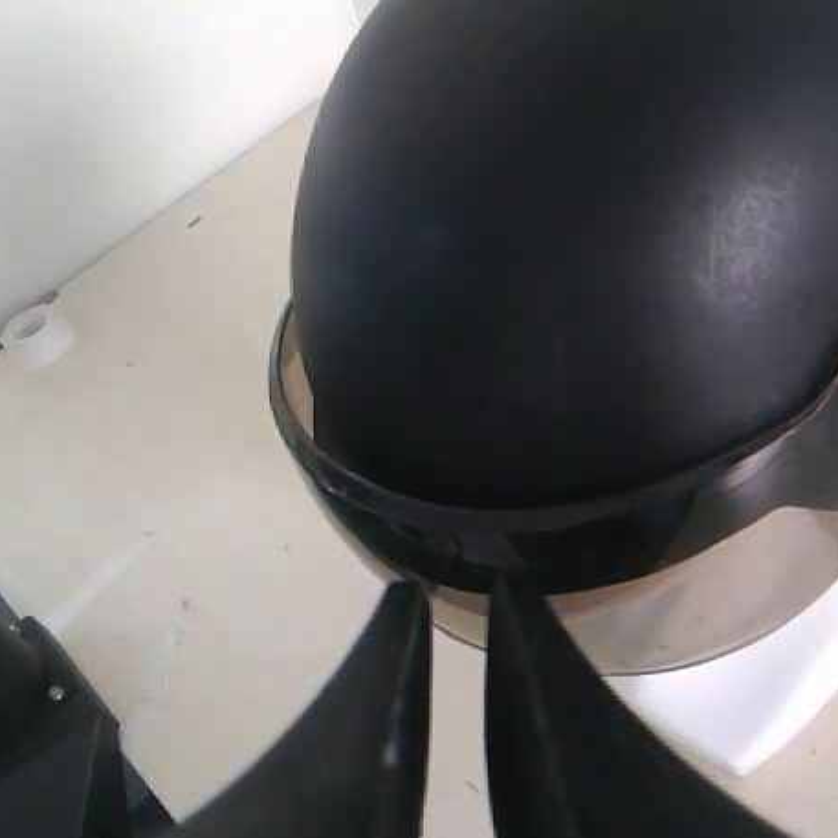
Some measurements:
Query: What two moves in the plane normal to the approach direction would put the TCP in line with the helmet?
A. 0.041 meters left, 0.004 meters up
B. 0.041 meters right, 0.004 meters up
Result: B
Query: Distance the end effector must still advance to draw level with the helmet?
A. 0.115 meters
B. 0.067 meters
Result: A
